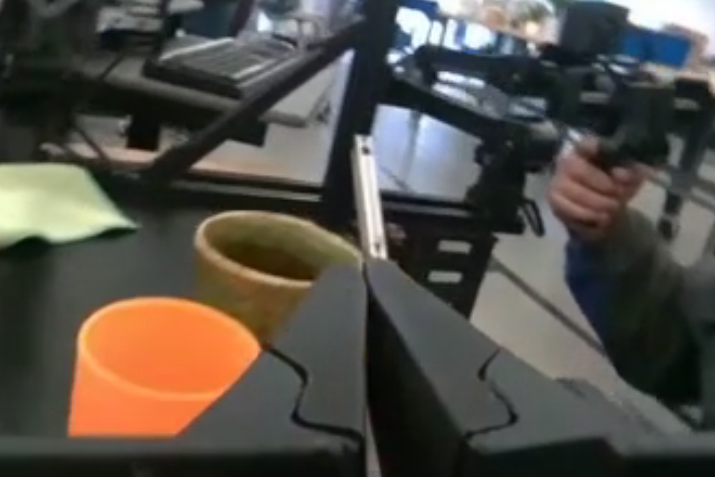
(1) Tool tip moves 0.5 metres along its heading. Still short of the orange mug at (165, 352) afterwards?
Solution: no
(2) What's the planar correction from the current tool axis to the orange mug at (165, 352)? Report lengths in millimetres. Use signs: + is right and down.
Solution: (-81, 159)
